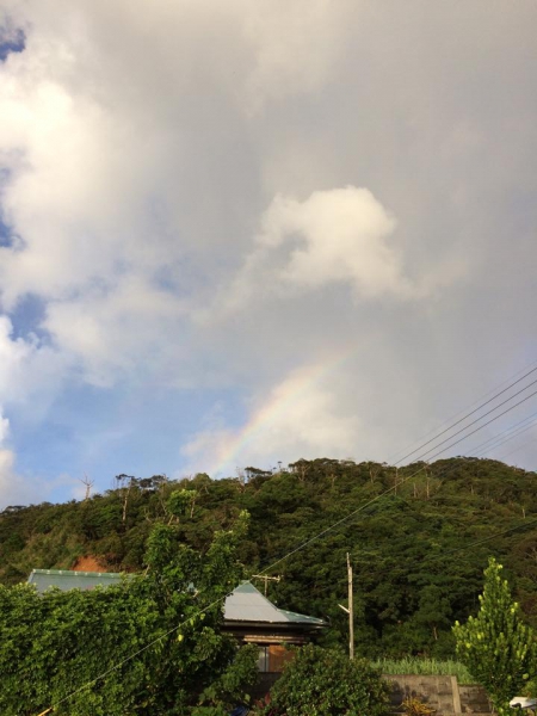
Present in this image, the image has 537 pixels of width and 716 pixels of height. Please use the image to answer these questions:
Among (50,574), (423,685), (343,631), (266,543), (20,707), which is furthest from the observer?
(266,543)

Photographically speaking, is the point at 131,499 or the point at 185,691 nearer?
the point at 185,691

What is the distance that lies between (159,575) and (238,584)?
6.80ft

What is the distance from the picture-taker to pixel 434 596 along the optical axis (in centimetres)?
4100

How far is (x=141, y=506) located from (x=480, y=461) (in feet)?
144

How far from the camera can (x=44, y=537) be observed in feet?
191

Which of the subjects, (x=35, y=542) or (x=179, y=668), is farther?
(x=35, y=542)

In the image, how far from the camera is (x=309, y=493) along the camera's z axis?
196ft

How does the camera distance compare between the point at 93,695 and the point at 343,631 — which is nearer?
the point at 93,695

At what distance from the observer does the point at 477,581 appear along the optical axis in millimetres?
42375

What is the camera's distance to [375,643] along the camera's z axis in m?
38.4

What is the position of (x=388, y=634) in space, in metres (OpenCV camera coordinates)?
(8.48, 19.53, 39.88)

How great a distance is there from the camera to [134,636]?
13.3 m

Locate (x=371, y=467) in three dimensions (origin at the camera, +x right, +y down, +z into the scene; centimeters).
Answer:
(1271, 1344, 6944)

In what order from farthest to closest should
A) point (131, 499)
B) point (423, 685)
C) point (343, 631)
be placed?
point (131, 499)
point (343, 631)
point (423, 685)

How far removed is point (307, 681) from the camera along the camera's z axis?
521 inches

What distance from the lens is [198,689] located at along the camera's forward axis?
14203 mm

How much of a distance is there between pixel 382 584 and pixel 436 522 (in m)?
11.6

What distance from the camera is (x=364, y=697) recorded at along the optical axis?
13047 millimetres

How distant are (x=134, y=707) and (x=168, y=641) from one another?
1.53 metres

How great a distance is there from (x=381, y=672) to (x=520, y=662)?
3.52 meters

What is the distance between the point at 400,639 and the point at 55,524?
3803 cm

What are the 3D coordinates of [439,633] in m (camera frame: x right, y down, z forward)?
(12.03, 19.32, 39.62)
